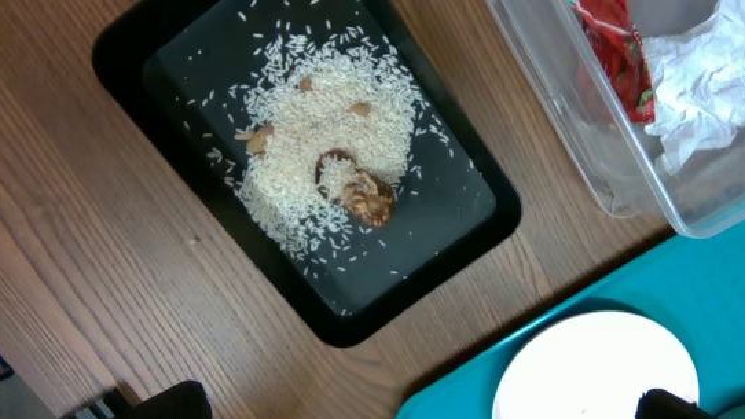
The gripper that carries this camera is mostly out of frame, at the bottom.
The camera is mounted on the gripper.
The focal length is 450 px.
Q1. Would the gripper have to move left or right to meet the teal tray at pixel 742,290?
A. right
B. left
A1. A

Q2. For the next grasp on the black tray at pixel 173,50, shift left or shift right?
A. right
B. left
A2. B

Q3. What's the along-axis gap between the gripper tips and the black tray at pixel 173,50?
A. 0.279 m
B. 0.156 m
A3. A

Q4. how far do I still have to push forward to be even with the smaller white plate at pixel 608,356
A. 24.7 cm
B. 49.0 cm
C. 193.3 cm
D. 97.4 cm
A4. A

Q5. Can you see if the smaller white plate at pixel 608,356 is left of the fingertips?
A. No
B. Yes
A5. A

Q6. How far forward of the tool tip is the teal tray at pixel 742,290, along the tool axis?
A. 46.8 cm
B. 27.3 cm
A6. B

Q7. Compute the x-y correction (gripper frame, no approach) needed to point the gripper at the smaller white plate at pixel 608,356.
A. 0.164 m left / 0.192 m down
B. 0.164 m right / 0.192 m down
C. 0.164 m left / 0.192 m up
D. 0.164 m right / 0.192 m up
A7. B

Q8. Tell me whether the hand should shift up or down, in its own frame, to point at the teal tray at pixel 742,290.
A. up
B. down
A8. B

